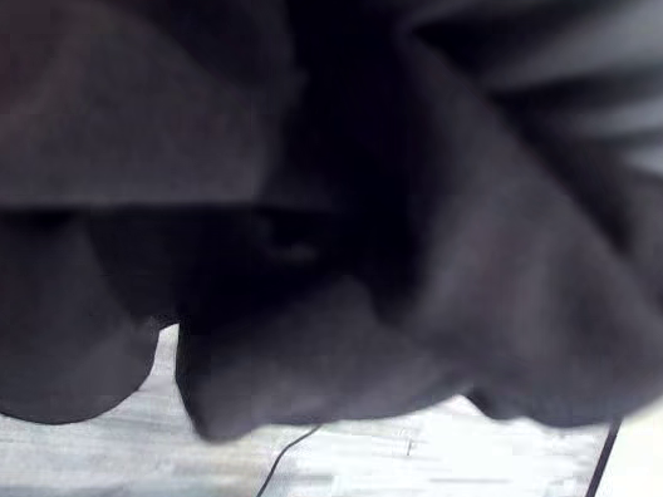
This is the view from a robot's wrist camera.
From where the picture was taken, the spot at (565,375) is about 6.2 centimeters away.
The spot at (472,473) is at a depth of 140.5 centimeters.
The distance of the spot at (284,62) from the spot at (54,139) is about 3.8 centimeters.
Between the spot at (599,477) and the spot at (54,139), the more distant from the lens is the spot at (599,477).
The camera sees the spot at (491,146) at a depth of 5.6 centimeters.
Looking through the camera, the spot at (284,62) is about 6.3 centimeters away.
